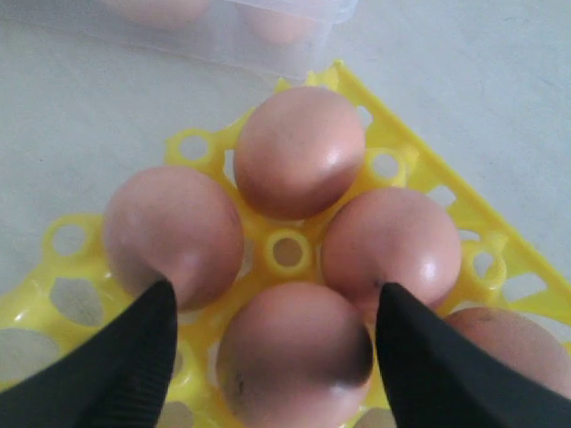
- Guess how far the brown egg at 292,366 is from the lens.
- ~10.8 cm
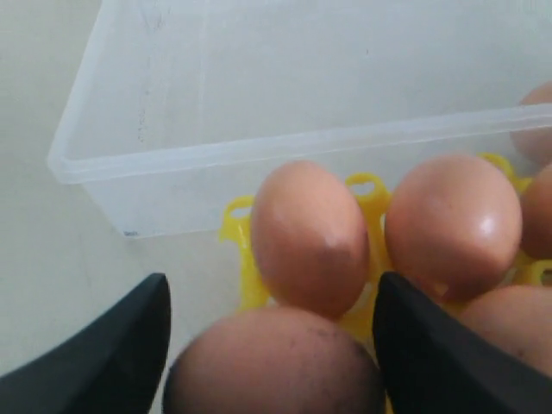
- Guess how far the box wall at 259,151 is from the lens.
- ~16.2 cm
